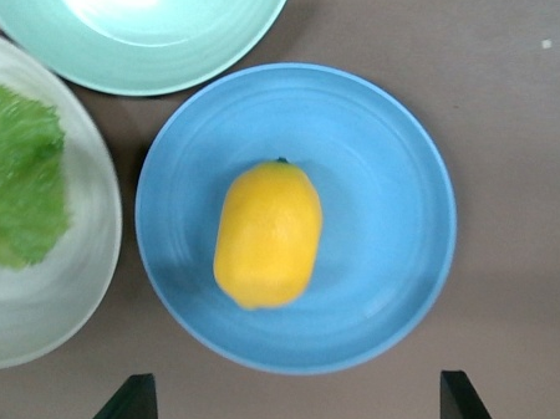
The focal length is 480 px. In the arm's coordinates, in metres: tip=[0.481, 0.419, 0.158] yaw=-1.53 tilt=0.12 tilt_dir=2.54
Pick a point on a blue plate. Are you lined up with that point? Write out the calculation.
Blue plate: pixel (372, 163)
Going straight down, the gripper lands at: (328, 247)
Gap right in the picture ≈ 0.028 m
Gap up in the picture ≈ 0.056 m
Picture right, in the arm's axes = (cos(yaw), sin(yaw)) = (cos(-1.53), sin(-1.53)) = (0.041, -0.999)
Picture up, in the arm's axes = (-sin(yaw), cos(yaw)) = (0.999, 0.041)
Move = gap right × picture right + gap up × picture up = 0.028 × (0.041, -0.999) + 0.056 × (0.999, 0.041) = (0.057, -0.026) m
Target = tip + move = (0.481, 0.419) + (0.057, -0.026) = (0.538, 0.393) m
Distance to move = √(0.057² + (-0.026)²) = 0.063 m
Lined up (within 0.02 m)? 0.063 ≥ 0.02, so no
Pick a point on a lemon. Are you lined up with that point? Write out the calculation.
Lemon: pixel (270, 221)
Going straight down, the gripper lands at: (328, 247)
Gap right in the picture ≈ -0.028 m
Gap up in the picture ≈ 0.031 m
Picture right, in the arm's axes = (cos(yaw), sin(yaw)) = (cos(-1.53), sin(-1.53)) = (0.041, -0.999)
Picture up, in the arm's axes = (-sin(yaw), cos(yaw)) = (0.999, 0.041)
Move = gap right × picture right + gap up × picture up = -0.028 × (0.041, -0.999) + 0.031 × (0.999, 0.041) = (0.030, 0.029) m
Target = tip + move = (0.481, 0.419) + (0.030, 0.029) = (0.511, 0.448) m
Distance to move = √(0.030² + 0.029²) = 0.042 m
Lined up (within 0.02 m)? 0.042 ≥ 0.02, so no
